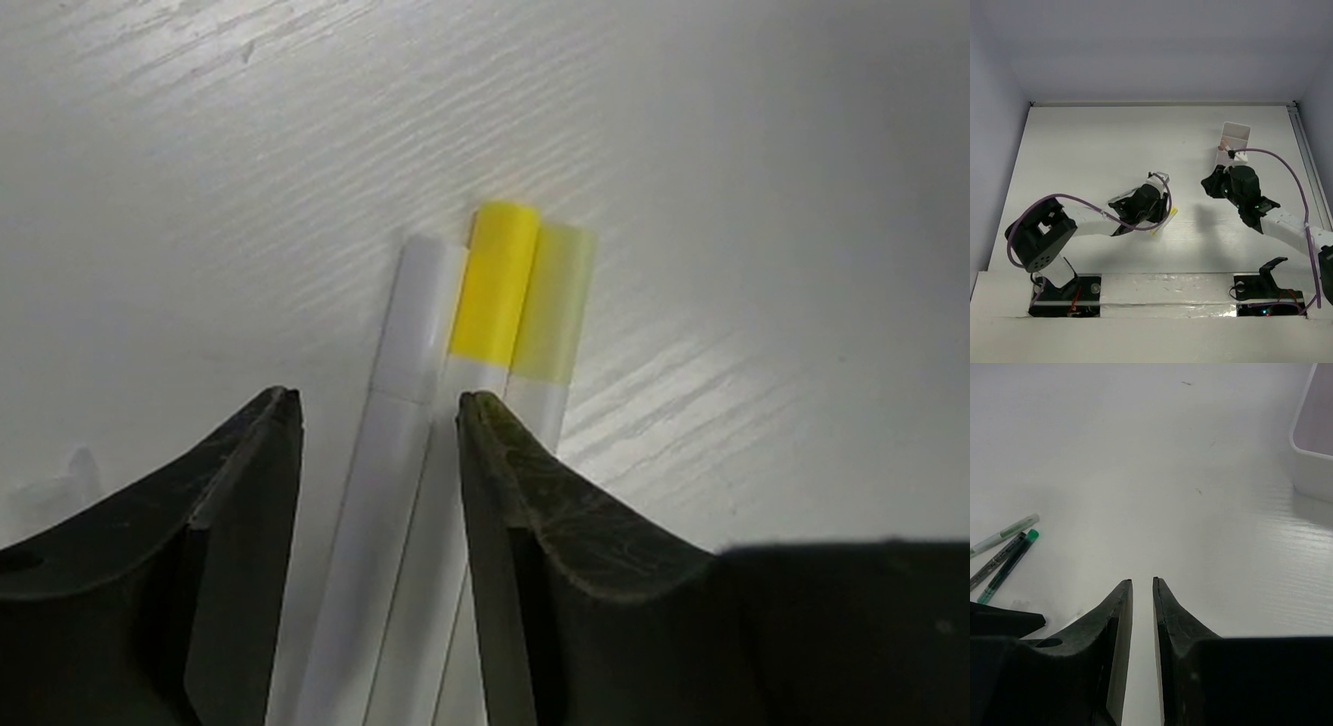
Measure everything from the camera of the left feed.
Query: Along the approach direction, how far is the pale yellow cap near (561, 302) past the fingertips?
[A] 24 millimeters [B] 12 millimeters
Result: [A] 24 millimeters
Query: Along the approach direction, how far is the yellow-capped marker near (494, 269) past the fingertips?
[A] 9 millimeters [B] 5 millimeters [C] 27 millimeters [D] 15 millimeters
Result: [C] 27 millimeters
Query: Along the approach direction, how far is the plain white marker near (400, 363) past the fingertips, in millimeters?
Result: 13 millimeters
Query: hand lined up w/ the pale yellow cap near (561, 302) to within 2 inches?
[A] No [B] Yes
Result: [B] Yes
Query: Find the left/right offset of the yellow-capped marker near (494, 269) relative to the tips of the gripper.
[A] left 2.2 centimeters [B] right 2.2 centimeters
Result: [B] right 2.2 centimeters
